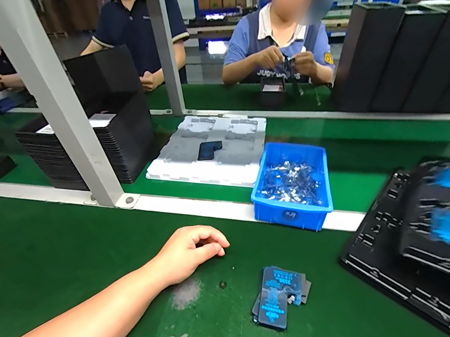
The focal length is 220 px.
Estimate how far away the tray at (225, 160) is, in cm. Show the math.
Edge pixels: (149, 165), (257, 174)
Real size ~ 31.2 cm
Size in pixels = sqrt((257 - 149)**2 + (174 - 165)**2) = 108 px
Distance from the camera = focal length * real size / size in pixels = 220 * 31.2 / 108 = 63.6 cm
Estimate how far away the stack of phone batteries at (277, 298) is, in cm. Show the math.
Edge pixels: (288, 270), (272, 327)
Real size ~ 8.3 cm
Size in pixels = sqrt((288 - 272)**2 + (327 - 270)**2) = 59 px
Distance from the camera = focal length * real size / size in pixels = 220 * 8.3 / 59 = 30.9 cm
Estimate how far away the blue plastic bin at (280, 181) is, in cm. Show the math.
Edge pixels: (292, 143), (292, 226)
Real size ~ 17.0 cm
Size in pixels = 226 - 143 = 83 px
Distance from the camera = focal length * real size / size in pixels = 220 * 17.0 / 83 = 45.1 cm
